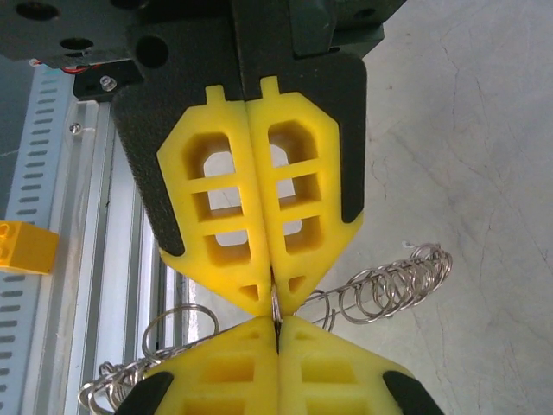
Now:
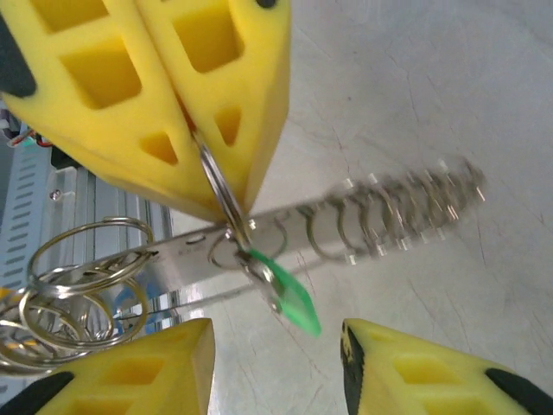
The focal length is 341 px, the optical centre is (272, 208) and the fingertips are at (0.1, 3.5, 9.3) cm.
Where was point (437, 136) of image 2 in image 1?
[469, 148]
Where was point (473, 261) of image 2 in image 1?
[469, 282]
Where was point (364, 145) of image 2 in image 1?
[394, 142]
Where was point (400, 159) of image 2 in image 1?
[426, 165]
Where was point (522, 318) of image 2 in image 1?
[498, 343]
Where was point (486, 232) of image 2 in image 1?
[490, 257]
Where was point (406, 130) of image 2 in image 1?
[440, 136]
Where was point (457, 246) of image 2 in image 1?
[459, 265]
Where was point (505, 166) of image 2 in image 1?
[527, 196]
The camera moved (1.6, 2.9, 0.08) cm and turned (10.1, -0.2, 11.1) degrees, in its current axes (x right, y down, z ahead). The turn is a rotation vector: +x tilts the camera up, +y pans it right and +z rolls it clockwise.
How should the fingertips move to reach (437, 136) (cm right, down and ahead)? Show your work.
Match in image 1: (469, 148)
Lens distortion: small
With the camera's turn undone = (469, 148) rotated by (-10.1, 0.2, -11.1) degrees = (457, 172)
Disparity in y = 172 - 136 = 36 px
Pixels from centre = 172 - 208 = -36 px
Depth = (focal length * move down - pixels from centre * move ahead) / disparity = (341 * 2.9 - (-36) * 0.08) / 36 = (988.9 - (-2.88)) / 36 = 991.78 / 36 = 27.5 cm
Right of the camera ~ 13.5 cm
Down from the camera ~ -5.9 cm
Offset = (right, down, depth) - fingertips = (13.5, -5.9, 27.5) - (0.1, 3.5, 9.3) = (13.4, -9.4, 18.2) cm
Would the fingertips close on that exact spot? no
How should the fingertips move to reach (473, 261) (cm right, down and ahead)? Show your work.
Match in image 1: (469, 282)
Lens distortion: small
With the camera's turn undone = (469, 282) rotated by (-10.1, 0.2, -11.1) degrees = (497, 305)
Disparity in y = 305 - 261 = 44 px
Pixels from centre = 305 - 208 = 97 px
Depth = (focal length * move down - pixels from centre * move ahead) / disparity = (341 * 2.9 - 97 * 0.08) / 44 = (988.9 - 7.76) / 44 = 981.14 / 44 = 22.3 cm
Right of the camera ~ 13.3 cm
Down from the camera ~ 3.5 cm
Offset = (right, down, depth) - fingertips = (13.3, 3.5, 22.3) - (0.1, 3.5, 9.3) = (13.2, 0.0, 13.0) cm
Would the fingertips close on that exact spot? no
